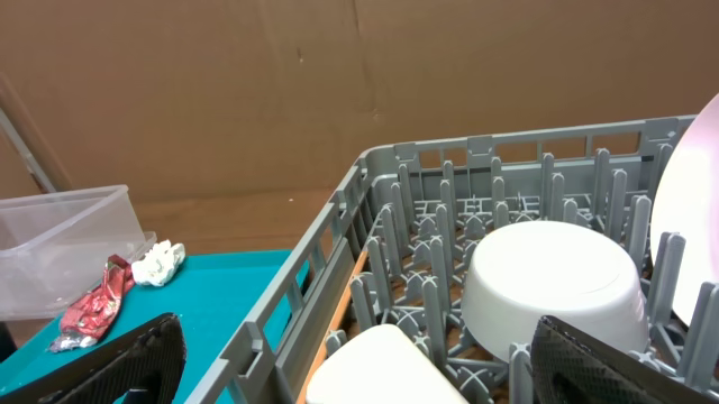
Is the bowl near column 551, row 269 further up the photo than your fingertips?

yes

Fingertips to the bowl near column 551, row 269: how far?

7.1 inches

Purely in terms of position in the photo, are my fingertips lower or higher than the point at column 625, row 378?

higher

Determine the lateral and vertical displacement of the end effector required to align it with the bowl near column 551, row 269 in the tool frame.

right by 4.8 inches, then down by 2.5 inches

